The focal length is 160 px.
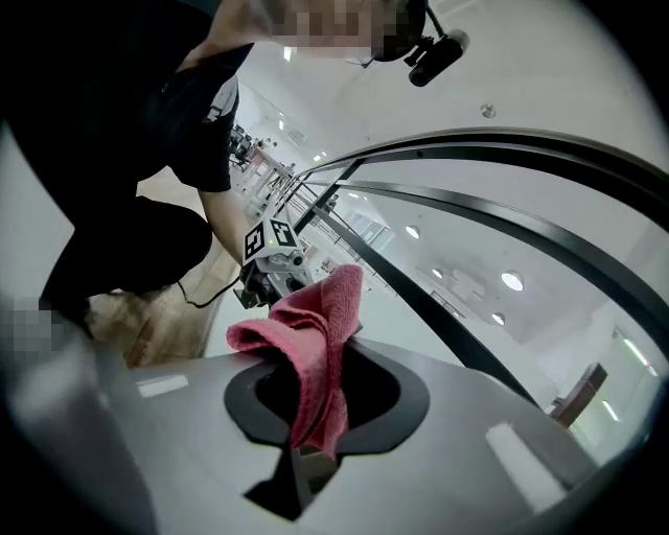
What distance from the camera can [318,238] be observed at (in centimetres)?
492.9

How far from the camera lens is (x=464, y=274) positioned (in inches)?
181.75

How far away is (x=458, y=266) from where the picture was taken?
493.0 cm

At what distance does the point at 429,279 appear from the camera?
21.823 feet

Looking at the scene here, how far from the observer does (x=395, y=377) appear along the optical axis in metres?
0.063

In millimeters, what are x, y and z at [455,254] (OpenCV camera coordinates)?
(4145, -240, 4594)

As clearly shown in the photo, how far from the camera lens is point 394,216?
5.486m

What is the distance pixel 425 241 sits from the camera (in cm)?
537.1

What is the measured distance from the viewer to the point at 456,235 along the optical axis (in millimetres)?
3923

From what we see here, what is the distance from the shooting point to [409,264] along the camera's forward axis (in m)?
6.779
